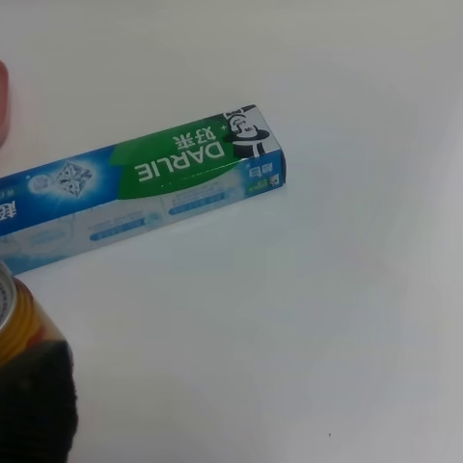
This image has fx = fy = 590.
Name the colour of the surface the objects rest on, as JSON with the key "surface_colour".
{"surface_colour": "white"}
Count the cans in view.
There is one can in view.
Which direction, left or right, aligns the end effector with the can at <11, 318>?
Left.
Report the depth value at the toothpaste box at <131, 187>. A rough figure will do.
0.43 m.
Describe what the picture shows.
A blue and green Darlie toothpaste box lies on a white surface, with part of a yellow-orange can and a dark object at the lower left and a reddish item cut off at the left edge.
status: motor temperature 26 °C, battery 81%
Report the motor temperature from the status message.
The motor temperature is 26 °C.
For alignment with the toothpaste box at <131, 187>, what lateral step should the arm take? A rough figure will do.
Left: 0.11 m.
